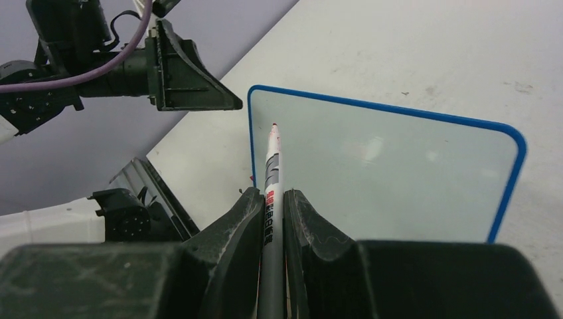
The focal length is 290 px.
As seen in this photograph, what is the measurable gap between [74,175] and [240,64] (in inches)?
19.17

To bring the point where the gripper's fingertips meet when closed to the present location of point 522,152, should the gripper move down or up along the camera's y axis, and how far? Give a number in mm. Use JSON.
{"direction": "up", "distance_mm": 23}

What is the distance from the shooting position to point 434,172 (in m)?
0.260

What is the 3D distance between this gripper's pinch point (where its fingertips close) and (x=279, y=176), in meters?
0.010

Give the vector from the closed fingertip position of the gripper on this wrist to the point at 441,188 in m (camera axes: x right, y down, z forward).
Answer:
(0.150, 0.008, 0.110)

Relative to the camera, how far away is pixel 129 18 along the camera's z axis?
23.38 inches

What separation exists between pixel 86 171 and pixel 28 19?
1.075ft

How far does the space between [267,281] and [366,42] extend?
24.01 inches

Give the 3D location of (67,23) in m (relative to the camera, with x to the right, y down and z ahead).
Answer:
(-0.228, -0.146, 0.306)

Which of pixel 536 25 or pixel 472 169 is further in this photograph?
pixel 536 25

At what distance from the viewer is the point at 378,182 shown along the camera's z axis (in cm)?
30.3

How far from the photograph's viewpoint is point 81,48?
1.048 ft

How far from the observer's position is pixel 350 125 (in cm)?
30.5

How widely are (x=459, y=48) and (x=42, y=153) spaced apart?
849 mm

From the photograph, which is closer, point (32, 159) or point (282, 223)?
point (282, 223)

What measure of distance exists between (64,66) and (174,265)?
384 mm

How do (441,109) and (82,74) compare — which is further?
(441,109)

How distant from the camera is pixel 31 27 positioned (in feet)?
1.665

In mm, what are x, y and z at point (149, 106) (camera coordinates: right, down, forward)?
(-318, -128, 703)

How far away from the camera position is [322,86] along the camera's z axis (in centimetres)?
59.2

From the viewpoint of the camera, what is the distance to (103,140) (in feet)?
2.209

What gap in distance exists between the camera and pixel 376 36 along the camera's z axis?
60.1 cm

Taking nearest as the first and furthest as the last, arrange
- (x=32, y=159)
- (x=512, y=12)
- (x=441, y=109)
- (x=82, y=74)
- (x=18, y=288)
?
(x=18, y=288) < (x=82, y=74) < (x=441, y=109) < (x=512, y=12) < (x=32, y=159)

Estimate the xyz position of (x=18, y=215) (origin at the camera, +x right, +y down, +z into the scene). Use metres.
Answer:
(-0.349, 0.076, 0.382)

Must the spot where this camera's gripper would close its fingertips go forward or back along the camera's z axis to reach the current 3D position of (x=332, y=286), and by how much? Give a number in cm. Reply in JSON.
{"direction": "back", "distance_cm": 10.7}

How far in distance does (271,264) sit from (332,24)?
70.1 centimetres

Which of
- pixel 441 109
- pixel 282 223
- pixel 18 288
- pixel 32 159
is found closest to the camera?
pixel 18 288
